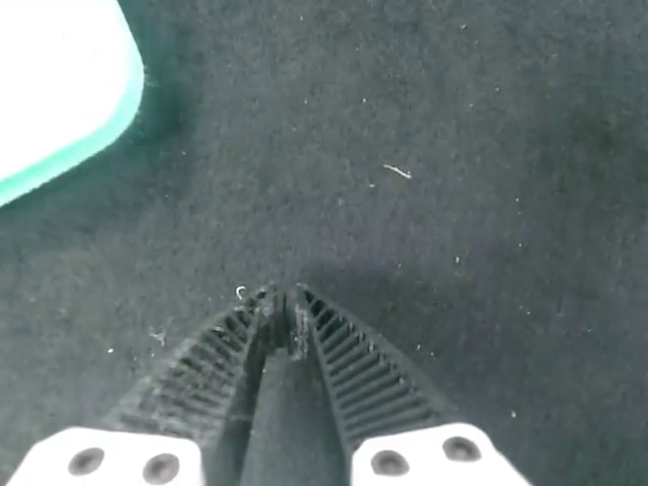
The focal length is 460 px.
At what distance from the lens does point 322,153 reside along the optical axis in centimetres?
15.5

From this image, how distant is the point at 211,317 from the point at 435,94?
107 millimetres

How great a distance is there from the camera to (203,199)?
0.496 feet

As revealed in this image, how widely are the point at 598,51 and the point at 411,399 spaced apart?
147 mm

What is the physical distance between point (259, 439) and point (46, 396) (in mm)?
68

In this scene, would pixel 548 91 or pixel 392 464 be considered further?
pixel 548 91

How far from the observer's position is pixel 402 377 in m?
0.096

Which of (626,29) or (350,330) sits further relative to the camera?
(626,29)

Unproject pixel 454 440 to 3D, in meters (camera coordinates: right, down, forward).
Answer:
(0.021, 0.035, 0.080)

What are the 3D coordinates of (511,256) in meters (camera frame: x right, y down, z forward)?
(0.060, 0.005, 0.156)

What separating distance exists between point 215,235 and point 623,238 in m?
0.140

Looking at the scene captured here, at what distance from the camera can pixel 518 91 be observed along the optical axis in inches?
6.34

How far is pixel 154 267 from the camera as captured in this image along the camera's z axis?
0.149 m

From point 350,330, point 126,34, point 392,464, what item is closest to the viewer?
point 392,464

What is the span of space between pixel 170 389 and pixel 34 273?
84 millimetres

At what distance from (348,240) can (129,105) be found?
0.084 metres

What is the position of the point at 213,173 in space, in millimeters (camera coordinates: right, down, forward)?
(-41, -23, 152)

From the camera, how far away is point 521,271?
156 millimetres

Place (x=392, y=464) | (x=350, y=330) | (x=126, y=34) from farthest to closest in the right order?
(x=126, y=34), (x=350, y=330), (x=392, y=464)

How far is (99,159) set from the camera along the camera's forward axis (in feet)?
0.490

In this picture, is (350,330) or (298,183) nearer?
(350,330)

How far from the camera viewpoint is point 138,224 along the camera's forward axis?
0.149 metres

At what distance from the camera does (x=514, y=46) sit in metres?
0.162
